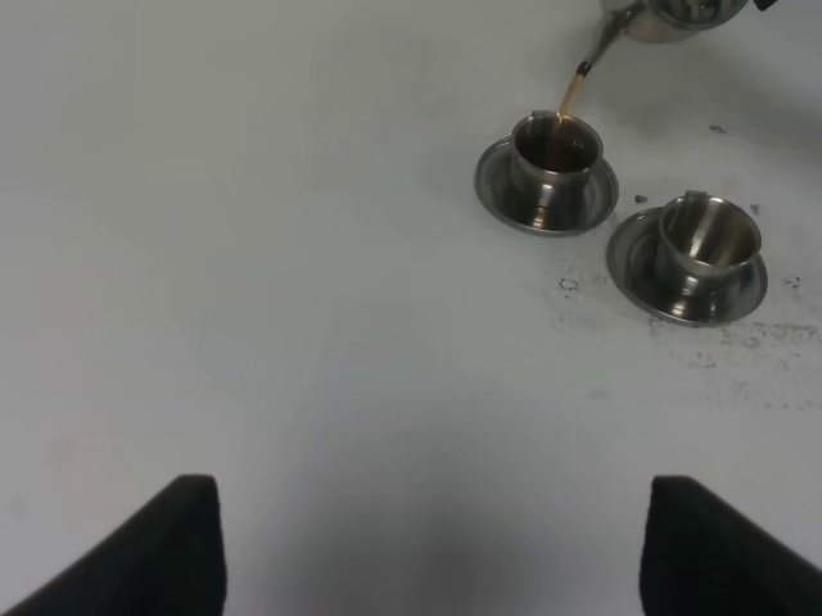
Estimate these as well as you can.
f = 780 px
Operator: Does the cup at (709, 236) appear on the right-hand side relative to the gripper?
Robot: yes
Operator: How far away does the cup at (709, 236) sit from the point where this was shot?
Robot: approx. 18.4 inches
